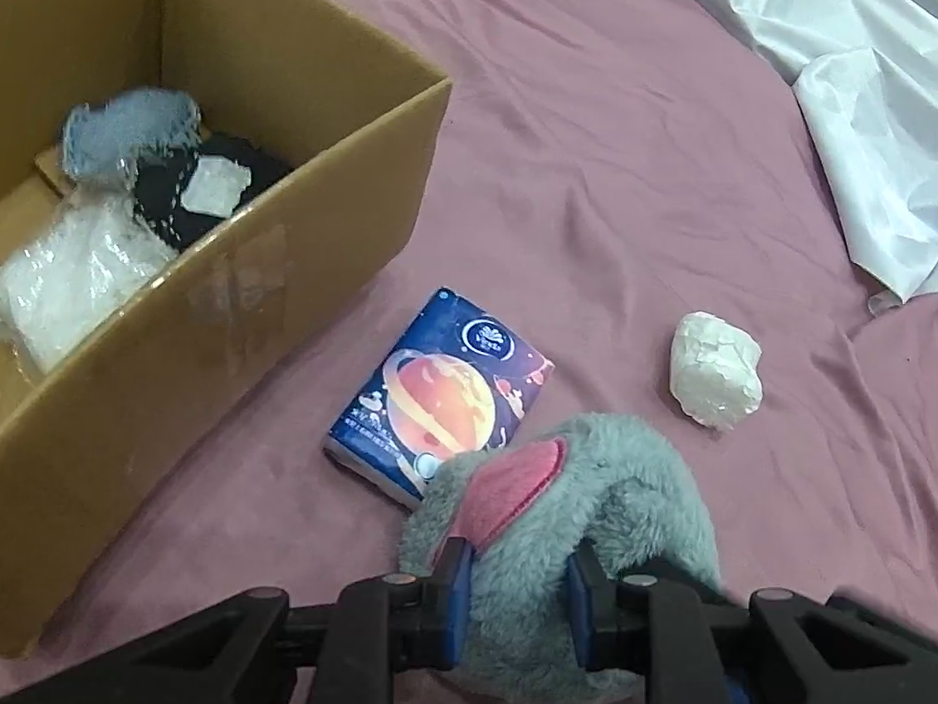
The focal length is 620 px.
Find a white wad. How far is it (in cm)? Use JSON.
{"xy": [715, 369], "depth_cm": 23.9}
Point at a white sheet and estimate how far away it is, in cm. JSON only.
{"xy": [886, 58], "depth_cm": 48.7}
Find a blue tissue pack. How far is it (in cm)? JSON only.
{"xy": [442, 390], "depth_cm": 19.8}
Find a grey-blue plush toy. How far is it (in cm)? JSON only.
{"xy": [595, 491], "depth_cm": 14.3}
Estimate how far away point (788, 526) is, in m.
0.250
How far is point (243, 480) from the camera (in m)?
0.181
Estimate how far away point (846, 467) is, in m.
0.284
